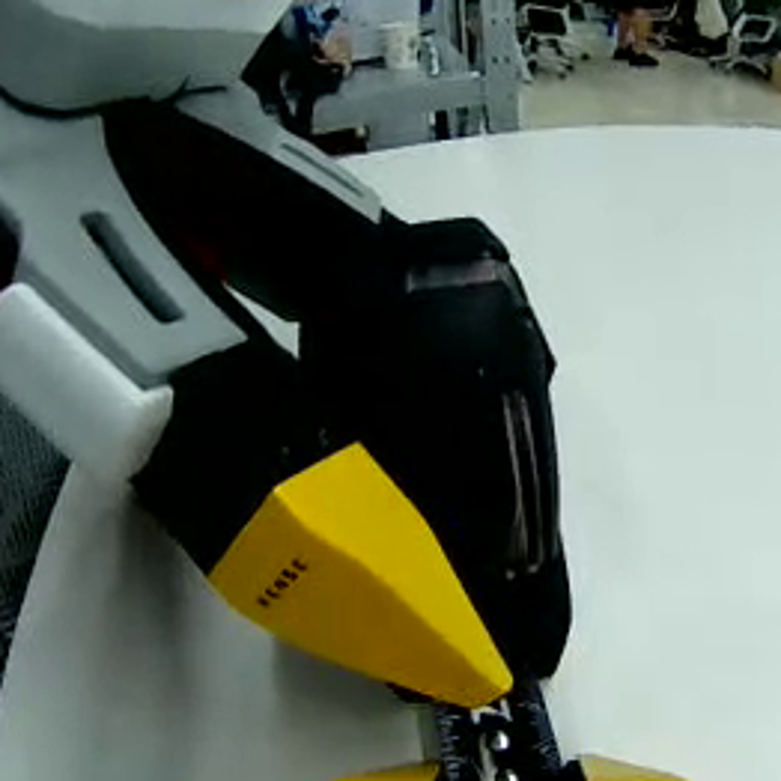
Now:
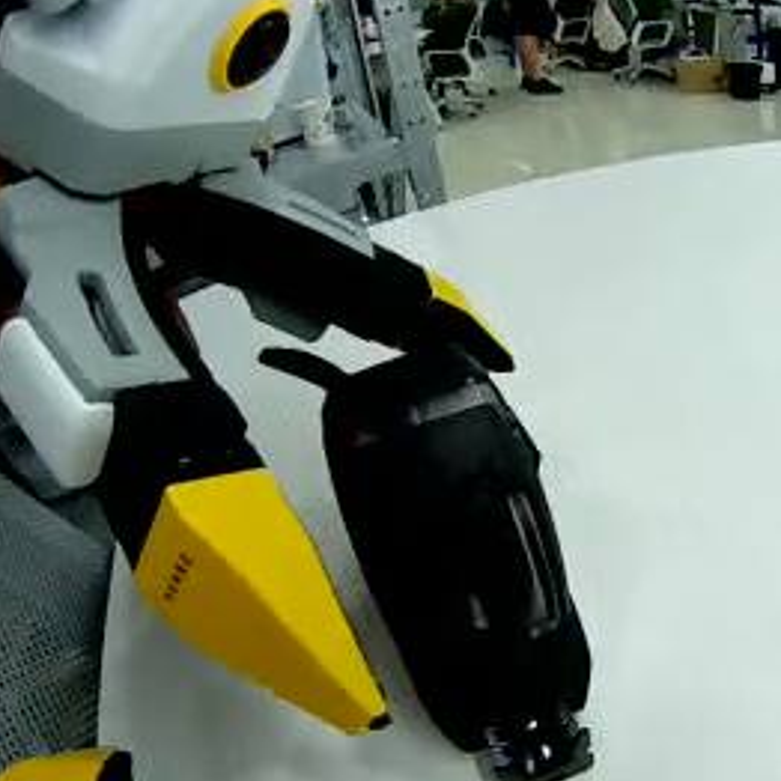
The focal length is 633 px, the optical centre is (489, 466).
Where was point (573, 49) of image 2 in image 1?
[672, 28]
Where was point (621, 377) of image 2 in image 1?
[664, 324]
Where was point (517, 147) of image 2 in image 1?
[601, 111]
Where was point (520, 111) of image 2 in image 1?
[610, 80]
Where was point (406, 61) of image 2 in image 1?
[500, 1]
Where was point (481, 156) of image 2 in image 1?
[563, 114]
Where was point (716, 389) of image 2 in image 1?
[765, 355]
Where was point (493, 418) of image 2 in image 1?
[504, 300]
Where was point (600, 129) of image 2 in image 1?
[688, 110]
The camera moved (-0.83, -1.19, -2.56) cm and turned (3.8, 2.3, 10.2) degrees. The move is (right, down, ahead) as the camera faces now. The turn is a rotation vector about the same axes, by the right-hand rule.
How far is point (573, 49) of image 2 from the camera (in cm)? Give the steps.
Match in image 1: (672, 28)
Lens distortion: too large to triangulate
Estimated depth ~ 444.1 cm
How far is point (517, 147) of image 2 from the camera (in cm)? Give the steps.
Match in image 1: (601, 111)
Lens distortion: too large to triangulate
Estimated depth ~ 318.0 cm
